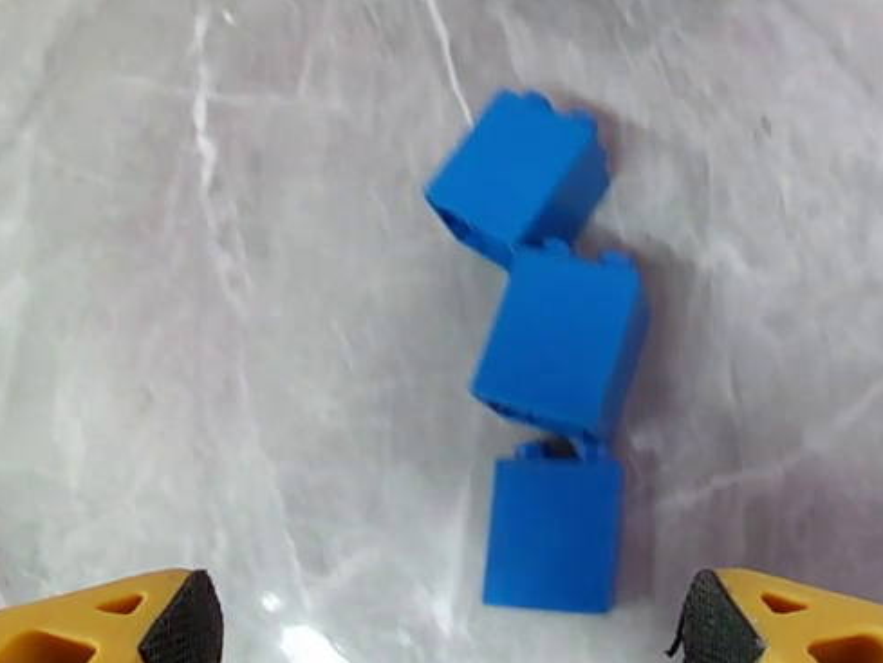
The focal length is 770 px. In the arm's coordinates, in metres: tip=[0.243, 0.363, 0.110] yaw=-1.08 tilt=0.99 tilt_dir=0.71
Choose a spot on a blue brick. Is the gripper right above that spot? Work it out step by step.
Blue brick: at (551, 559)
Spot straight below the gripper: (570, 600)
Offset right in the image ≈ -0.005 m
Offset up in the image ≈ 0.010 m
Image right, in the arm's axes = (cos(yaw), sin(yaw)) = (cos(-1.08), sin(-1.08)) = (0.471, -0.882)
Image up, in the arm's axes = (-sin(yaw), cos(yaw)) = (0.882, 0.471)
Move = offset right × image right + offset up × image up = -0.005 × (0.471, -0.882) + 0.010 × (0.882, 0.471) = (0.006, 0.009) m
Goal = tip + move = (0.243, 0.363) + (0.006, 0.009) = (0.249, 0.372) m
Length of the move = √(0.006² + 0.009²) = 0.011 m
Lined up (within 0.02 m)? 0.011 < 0.02, so yes
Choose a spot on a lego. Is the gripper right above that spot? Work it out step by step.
Lego: at (526, 177)
Spot straight below the gripper: (570, 600)
Offset right in the image ≈ -0.002 m
Offset up in the image ≈ 0.104 m
Image right, in the arm's axes = (cos(yaw), sin(yaw)) = (cos(-1.08), sin(-1.08)) = (0.471, -0.882)
Image up, in the arm's axes = (-sin(yaw), cos(yaw)) = (0.882, 0.471)
Move = offset right × image right + offset up × image up = -0.002 × (0.471, -0.882) + 0.104 × (0.882, 0.471) = (0.091, 0.051) m
Goal = tip + move = (0.243, 0.363) + (0.091, 0.051) = (0.334, 0.414) m
Length of the move = √(0.091² + 0.051²) = 0.104 m
Lined up (within 0.02 m)? 0.104 ≥ 0.02, so no
